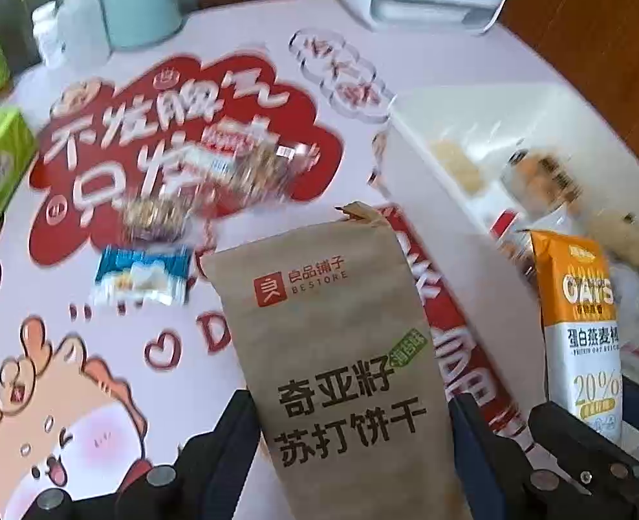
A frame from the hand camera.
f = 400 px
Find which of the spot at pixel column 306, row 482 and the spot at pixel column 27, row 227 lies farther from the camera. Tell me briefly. The spot at pixel column 27, row 227, it's more distant.
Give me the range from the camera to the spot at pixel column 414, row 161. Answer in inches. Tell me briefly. Somewhere near 11.3 inches.
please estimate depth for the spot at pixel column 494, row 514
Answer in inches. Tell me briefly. It's about 2.5 inches away.
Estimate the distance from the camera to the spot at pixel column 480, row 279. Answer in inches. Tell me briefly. 10.3 inches, roughly.
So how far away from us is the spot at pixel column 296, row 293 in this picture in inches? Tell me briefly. About 4.4 inches.
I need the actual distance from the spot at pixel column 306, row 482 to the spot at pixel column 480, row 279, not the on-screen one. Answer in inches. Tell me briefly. That's roughly 8.0 inches.
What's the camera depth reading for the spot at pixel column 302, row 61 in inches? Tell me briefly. I'd estimate 18.2 inches.
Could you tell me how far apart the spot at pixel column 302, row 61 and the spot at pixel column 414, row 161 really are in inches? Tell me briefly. That's roughly 10.6 inches.
